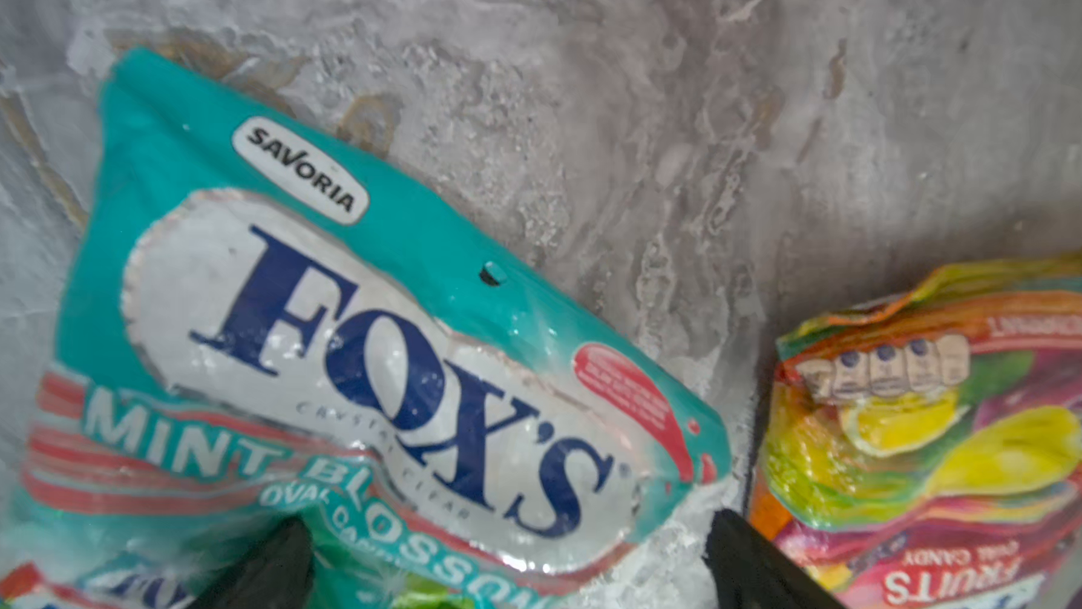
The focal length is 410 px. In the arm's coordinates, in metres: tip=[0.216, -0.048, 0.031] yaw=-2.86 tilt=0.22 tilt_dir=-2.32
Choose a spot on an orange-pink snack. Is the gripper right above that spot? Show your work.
Orange-pink snack: at (944, 451)
Going straight down, the gripper lands at: (485, 459)
Error right in the picture ≈ 0.120 m
Error up in the picture ≈ 0.008 m
Picture right, in the arm's axes = (cos(yaw), sin(yaw)) = (cos(-2.86), sin(-2.86)) = (-0.961, -0.278)
Picture up, in the arm's axes = (-sin(yaw), cos(yaw)) = (0.278, -0.961)
Move = error right · picture right + error up · picture up = 0.120 · (-0.961, -0.278) + 0.008 · (0.278, -0.961) = (-0.113, -0.041) m
New position = tip + move = (0.216, -0.048) + (-0.113, -0.041) = (0.103, -0.089) m
Distance to move = √((-0.113)² + (-0.041)²) = 0.120 m
Lined up (within 0.02 m)? 0.120 ≥ 0.02, so no
